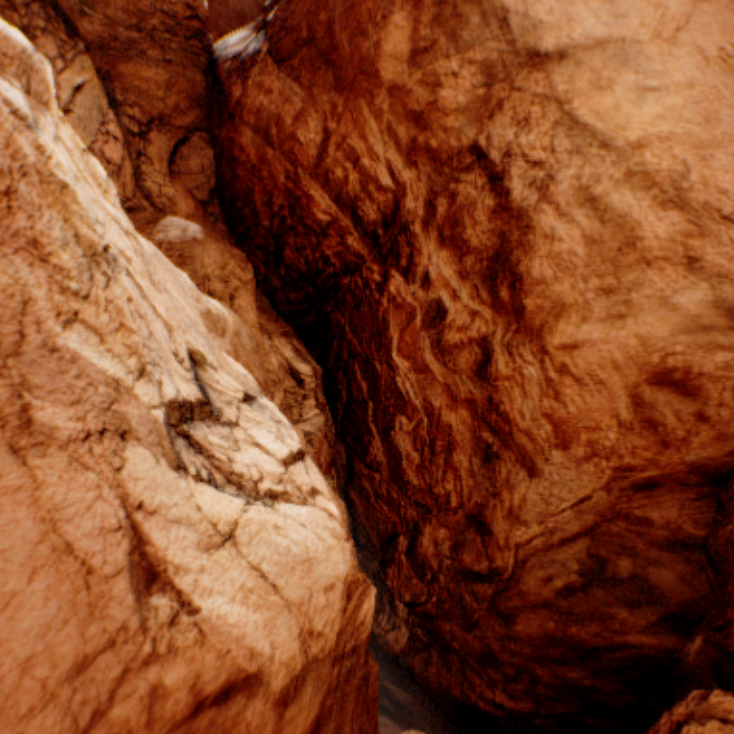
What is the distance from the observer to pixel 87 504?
4861 mm

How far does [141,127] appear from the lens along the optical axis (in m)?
18.5

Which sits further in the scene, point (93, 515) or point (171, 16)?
point (171, 16)

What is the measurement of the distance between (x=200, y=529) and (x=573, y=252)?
35.4ft

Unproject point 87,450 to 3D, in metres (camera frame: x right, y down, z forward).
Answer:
(-2.31, 0.71, 5.06)

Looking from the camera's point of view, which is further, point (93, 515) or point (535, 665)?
point (535, 665)

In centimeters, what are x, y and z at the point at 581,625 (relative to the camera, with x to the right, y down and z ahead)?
(532, 645, 1458)

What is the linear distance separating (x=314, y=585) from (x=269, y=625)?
0.87 m

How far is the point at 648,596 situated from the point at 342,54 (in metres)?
15.8

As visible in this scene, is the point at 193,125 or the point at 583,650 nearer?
the point at 583,650

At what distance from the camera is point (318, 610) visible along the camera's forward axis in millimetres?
6662

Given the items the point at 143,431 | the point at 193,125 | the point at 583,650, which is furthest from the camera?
the point at 193,125

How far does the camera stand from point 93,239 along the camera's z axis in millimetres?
6198

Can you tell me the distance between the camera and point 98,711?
4.47 metres

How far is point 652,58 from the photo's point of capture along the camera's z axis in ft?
45.8

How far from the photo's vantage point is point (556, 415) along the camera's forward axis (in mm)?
14390

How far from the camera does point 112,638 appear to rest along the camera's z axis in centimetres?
469

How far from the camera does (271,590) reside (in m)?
6.19

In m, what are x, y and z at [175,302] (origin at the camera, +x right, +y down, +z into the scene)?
(-2.68, -0.85, 8.82)

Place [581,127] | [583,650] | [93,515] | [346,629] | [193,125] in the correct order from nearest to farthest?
[93,515] < [346,629] < [581,127] < [583,650] < [193,125]

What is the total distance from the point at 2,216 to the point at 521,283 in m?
11.2

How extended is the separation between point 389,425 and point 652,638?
8.77 meters

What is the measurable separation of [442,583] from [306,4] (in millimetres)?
16420
